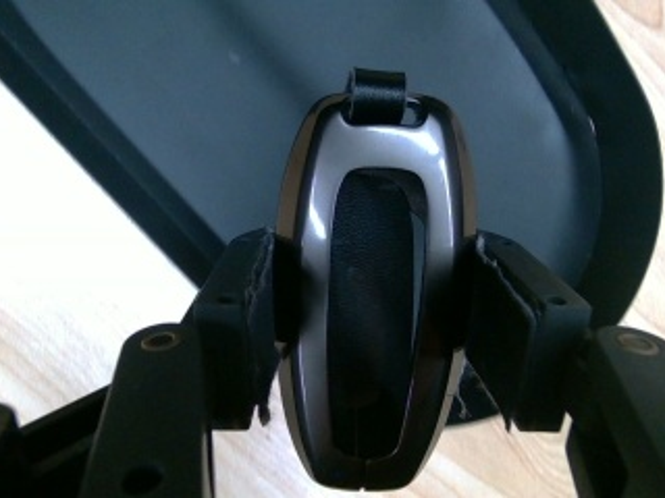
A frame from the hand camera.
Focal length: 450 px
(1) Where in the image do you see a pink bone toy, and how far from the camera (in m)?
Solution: I don't see the pink bone toy anywhere in the frame.
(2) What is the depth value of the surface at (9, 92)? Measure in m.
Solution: 0.159 m or so.
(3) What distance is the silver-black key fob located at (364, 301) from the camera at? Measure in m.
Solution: Roughly 0.083 m from the viewpoint.
